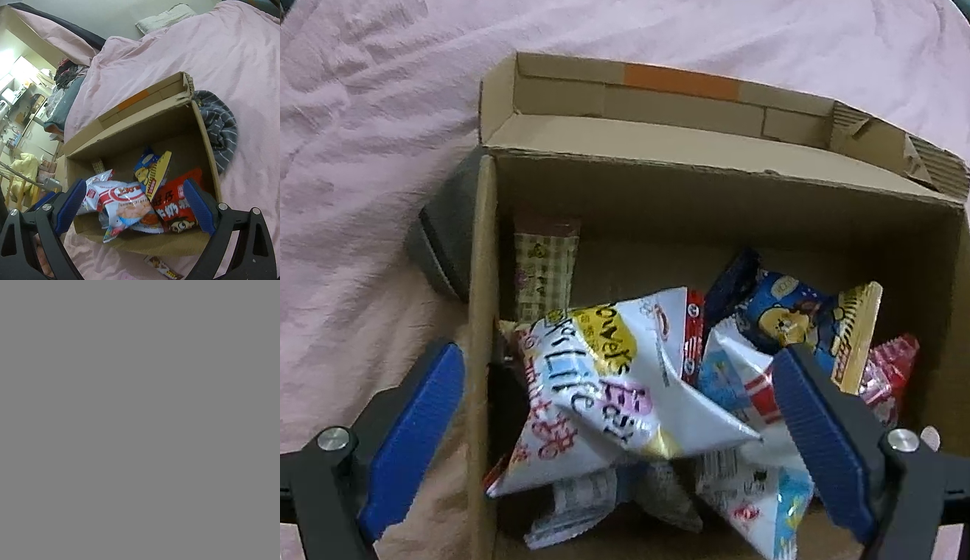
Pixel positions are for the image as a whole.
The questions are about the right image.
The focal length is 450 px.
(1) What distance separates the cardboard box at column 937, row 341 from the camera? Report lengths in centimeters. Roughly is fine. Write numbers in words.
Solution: twenty-four centimetres
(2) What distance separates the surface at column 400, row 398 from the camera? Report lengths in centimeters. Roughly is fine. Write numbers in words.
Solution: nine centimetres
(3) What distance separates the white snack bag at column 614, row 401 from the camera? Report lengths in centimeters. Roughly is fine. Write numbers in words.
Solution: sixteen centimetres
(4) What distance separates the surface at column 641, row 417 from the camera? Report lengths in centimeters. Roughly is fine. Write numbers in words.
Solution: sixteen centimetres
